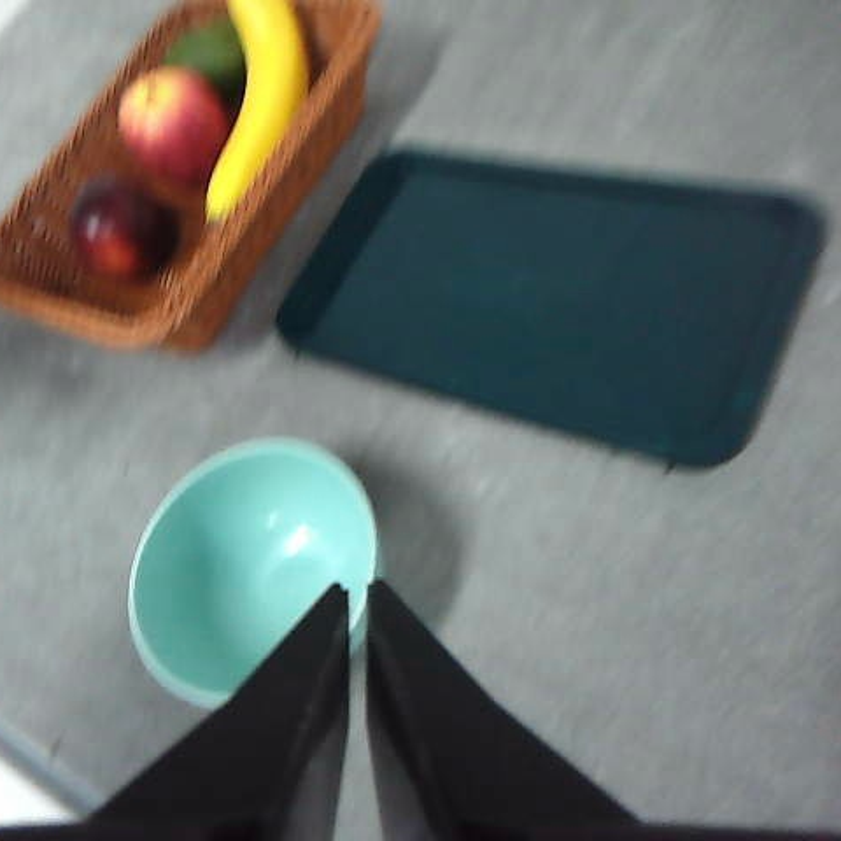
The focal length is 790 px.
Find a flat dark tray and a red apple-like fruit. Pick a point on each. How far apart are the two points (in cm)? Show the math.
Flat dark tray: pixel (559, 298), depth ≈ 42.0 cm
Red apple-like fruit: pixel (174, 123), depth ≈ 51.7 cm
Offset across the image ≈ 26.1 cm
Depth offset = 51.7 − 42.0 = 9.7 cm
Distance = √(offset across the image² + depth offset²) = √(26.1² + 9.7²) = 27.8 cm
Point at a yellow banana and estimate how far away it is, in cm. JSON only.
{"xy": [256, 97], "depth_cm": 51.3}
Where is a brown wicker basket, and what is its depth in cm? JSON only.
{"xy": [174, 303], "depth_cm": 43.9}
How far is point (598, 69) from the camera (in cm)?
49.5
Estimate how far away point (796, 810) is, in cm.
28.4
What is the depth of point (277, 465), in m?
0.374
